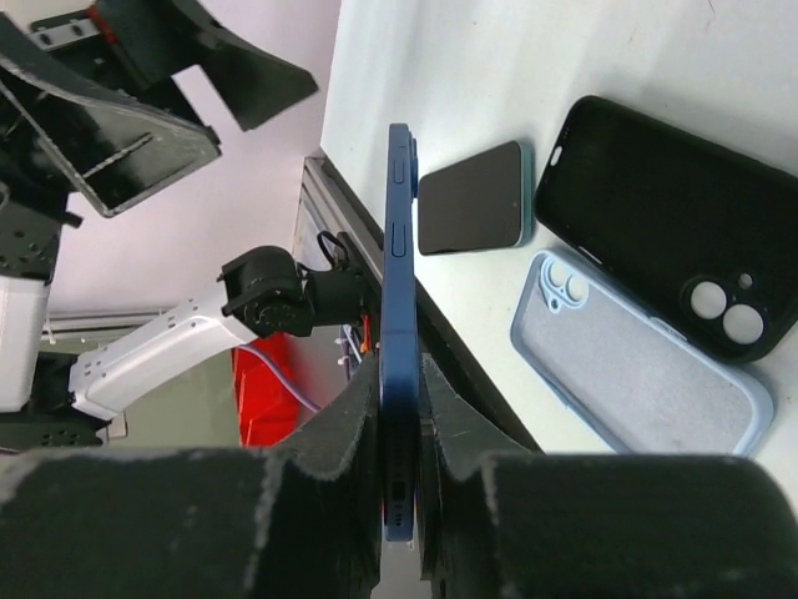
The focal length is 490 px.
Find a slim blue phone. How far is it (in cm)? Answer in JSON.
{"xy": [399, 225], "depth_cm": 13.5}
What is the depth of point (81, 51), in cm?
27.9
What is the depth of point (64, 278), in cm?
75.5
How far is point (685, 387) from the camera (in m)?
0.228
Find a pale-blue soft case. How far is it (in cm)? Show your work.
Position in the image: (642, 374)
Edges: (517, 301), (745, 455)
Apparent size = sqrt((745 - 517)**2 + (455 - 301)**2) = 275 px
Actual size ~ 15.2 cm
Depth = focal length * actual size / apparent size = 490 * 15.2 / 275 = 27.1 cm
